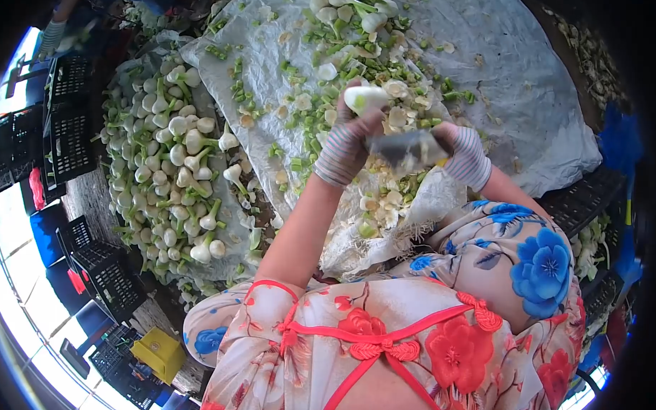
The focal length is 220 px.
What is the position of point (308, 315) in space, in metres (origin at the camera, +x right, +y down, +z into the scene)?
(-0.019, 0.116, 0.209)

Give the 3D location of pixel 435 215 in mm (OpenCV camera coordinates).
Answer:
(217, 20, 405)

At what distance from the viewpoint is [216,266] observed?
679 mm

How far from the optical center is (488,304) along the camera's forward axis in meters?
0.142

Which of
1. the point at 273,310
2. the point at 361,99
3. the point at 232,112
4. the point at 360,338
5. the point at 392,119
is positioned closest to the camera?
the point at 360,338

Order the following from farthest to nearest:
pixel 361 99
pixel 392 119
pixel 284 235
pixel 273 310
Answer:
pixel 392 119 > pixel 284 235 > pixel 361 99 > pixel 273 310

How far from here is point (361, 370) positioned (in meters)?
0.149

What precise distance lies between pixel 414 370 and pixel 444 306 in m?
0.060

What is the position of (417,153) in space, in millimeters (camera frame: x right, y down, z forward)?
(102, -59, 231)

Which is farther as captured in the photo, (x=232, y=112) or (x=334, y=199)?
(x=232, y=112)

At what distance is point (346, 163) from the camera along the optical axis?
283 millimetres

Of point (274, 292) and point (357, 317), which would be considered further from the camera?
point (274, 292)

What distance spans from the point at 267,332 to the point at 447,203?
417 mm

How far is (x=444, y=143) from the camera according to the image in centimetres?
26.4

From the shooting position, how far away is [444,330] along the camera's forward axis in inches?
5.36

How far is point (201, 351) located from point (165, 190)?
1.541 feet

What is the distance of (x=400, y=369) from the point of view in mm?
141

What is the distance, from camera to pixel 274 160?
1.719 feet

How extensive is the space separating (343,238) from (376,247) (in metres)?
0.121

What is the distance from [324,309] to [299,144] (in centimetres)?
39.4

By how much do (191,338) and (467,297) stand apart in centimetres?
37.5

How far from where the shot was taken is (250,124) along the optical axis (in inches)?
19.53

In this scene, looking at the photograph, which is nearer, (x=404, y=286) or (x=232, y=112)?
(x=404, y=286)
